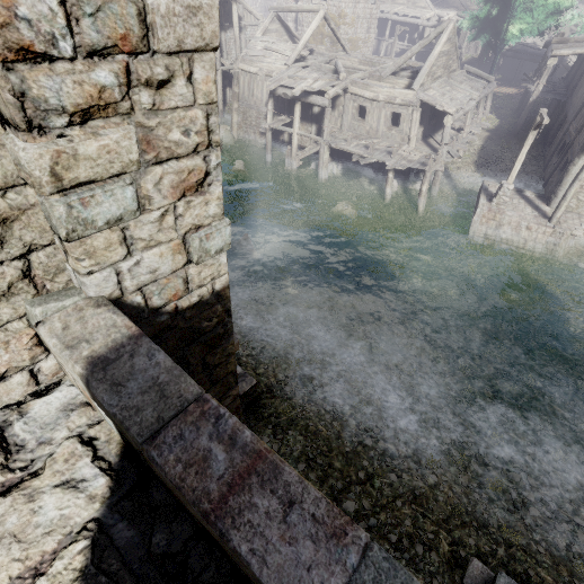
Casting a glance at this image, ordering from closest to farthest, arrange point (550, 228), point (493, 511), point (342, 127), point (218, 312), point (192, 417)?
1. point (192, 417)
2. point (218, 312)
3. point (493, 511)
4. point (550, 228)
5. point (342, 127)

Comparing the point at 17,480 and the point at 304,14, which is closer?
the point at 17,480

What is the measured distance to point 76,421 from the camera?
9.51ft

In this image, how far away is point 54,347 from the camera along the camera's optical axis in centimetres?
245

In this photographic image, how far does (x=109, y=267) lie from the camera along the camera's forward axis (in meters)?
2.72

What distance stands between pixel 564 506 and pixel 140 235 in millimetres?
11444

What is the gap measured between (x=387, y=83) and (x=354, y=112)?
3030 millimetres

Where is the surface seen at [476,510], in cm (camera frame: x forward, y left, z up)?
(851, -436, -513)

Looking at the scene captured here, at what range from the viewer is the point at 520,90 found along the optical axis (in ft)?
117

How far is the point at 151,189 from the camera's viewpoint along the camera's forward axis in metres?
2.64

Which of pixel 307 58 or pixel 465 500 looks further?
pixel 307 58

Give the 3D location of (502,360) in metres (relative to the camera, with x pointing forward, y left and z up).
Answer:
(12.87, -7.61, -2.45)

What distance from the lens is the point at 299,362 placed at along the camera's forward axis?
12.0 metres

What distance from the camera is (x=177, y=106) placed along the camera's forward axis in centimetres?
245

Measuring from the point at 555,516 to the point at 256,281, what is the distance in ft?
39.7

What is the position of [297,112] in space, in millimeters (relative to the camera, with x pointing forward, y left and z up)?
(23168, -356, 11726)

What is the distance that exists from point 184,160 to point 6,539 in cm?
271

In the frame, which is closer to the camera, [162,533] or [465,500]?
[162,533]

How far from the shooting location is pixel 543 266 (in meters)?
17.4

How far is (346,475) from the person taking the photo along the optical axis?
29.1 feet

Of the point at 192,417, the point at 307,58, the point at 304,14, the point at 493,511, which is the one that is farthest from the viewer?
the point at 304,14

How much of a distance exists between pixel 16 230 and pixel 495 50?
4330 centimetres

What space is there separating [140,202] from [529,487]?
11189mm
